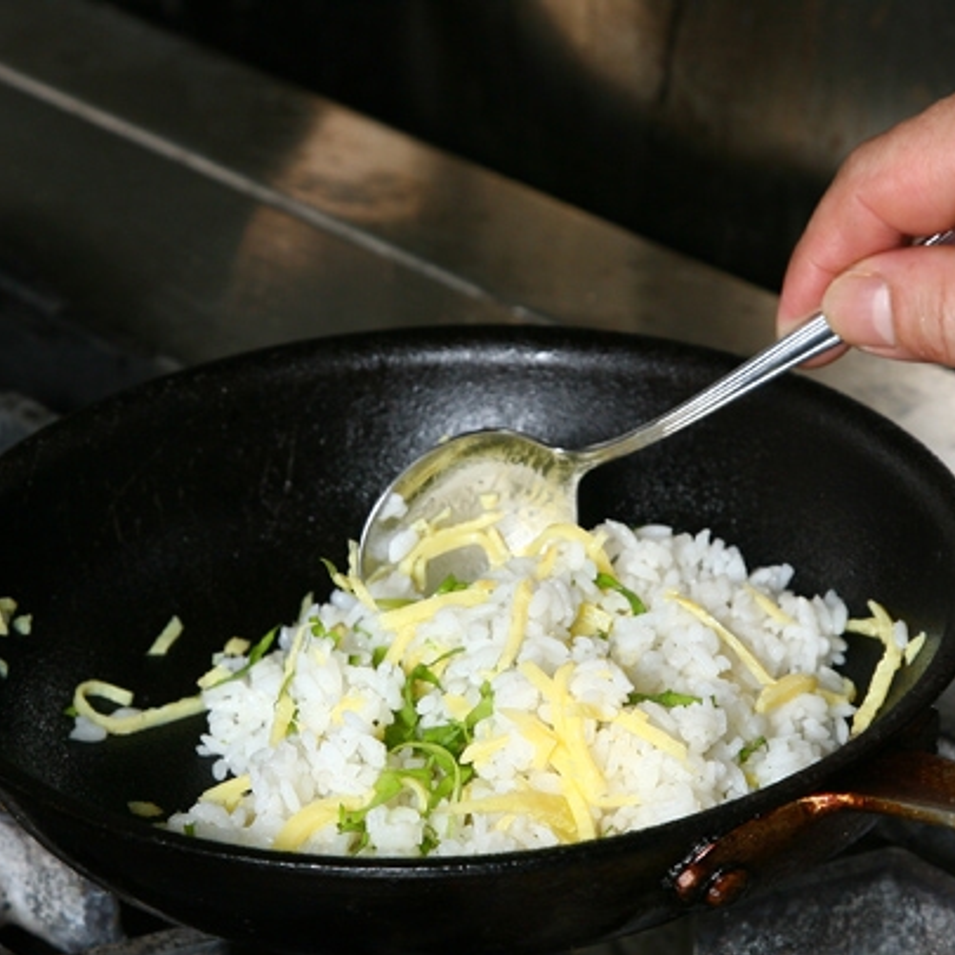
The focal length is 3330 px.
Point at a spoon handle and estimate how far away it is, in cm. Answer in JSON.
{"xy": [798, 343], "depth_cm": 83.2}
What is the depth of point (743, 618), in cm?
85.0
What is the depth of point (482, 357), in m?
0.91
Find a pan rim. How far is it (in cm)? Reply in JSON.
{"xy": [477, 861], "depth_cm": 72.4}
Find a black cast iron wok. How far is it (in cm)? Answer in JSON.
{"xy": [303, 489], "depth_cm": 91.5}
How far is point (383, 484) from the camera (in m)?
0.92
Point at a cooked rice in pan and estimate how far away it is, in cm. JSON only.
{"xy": [529, 701], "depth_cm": 80.0}
